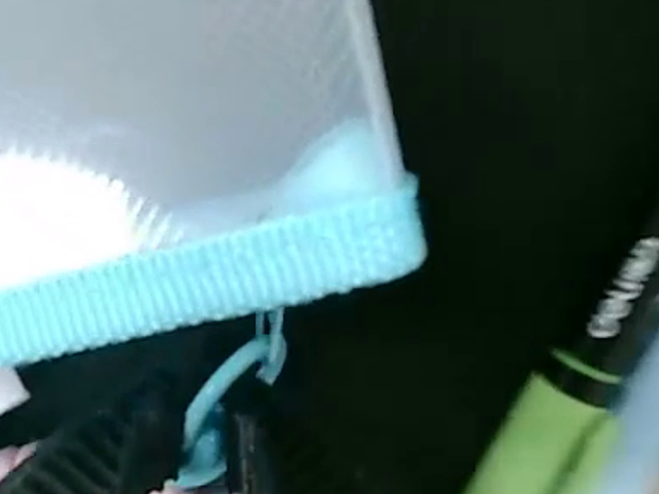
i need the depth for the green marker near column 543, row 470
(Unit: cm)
It's about 12cm away.

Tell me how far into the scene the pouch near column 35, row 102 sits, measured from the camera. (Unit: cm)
Estimated at 11cm.

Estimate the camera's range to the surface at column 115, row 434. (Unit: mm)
The surface at column 115, row 434 sits about 106mm away.

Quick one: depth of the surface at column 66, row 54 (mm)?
Around 112mm.

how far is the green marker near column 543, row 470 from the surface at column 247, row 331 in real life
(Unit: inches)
Roughly 2in in a straight line.

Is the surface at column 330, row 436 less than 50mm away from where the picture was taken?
no

